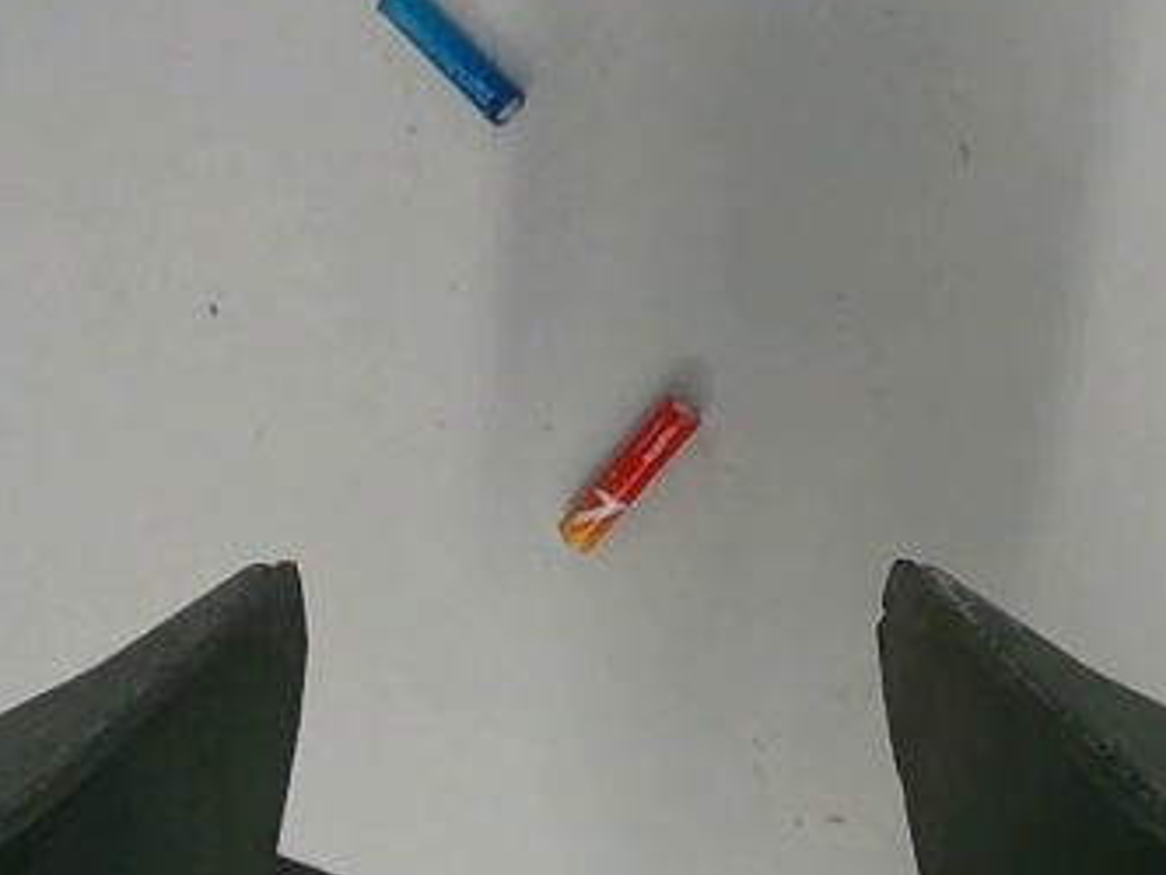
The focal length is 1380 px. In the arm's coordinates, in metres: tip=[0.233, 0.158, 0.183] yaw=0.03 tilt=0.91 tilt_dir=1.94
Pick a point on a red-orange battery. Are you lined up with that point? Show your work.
Red-orange battery: at (674, 421)
Going straight down, the gripper lands at: (900, 480)
Gap right in the image: about -0.051 m
Gap up in the image: about 0.014 m
Image right, in the arm's axes = (cos(yaw), sin(yaw)) = (cos(0.03), sin(0.03)) = (1.000, 0.030)
Image up, in the arm's axes = (-sin(yaw), cos(yaw)) = (-0.030, 1.000)
Move = gap right * image right + gap up * image up = -0.051 * (1.000, 0.030) + 0.014 * (-0.030, 1.000) = (-0.051, 0.012) m
New position = tip + move = (0.233, 0.158) + (-0.051, 0.012) = (0.182, 0.170) m
Length of the move = sqrt((-0.051)^2 + 0.012^2) = 0.052 m
Lined up (within 0.02 m)? 0.052 >= 0.02, so no
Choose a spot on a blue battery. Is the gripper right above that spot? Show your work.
Blue battery: at (425, 26)
Going straight down, the gripper lands at: (900, 480)
Gap right in the image: about -0.110 m
Gap up in the image: about 0.107 m
Image right, in the arm's axes = (cos(yaw), sin(yaw)) = (cos(0.03), sin(0.03)) = (1.000, 0.030)
Image up, in the arm's axes = (-sin(yaw), cos(yaw)) = (-0.030, 1.000)
Move = gap right * image right + gap up * image up = -0.110 * (1.000, 0.030) + 0.107 * (-0.030, 1.000) = (-0.113, 0.104) m
New position = tip + move = (0.233, 0.158) + (-0.113, 0.104) = (0.120, 0.262) m
Length of the move = sqrt((-0.113)^2 + 0.104^2) = 0.154 m
Lined up (within 0.02 m)? 0.154 >= 0.02, so no
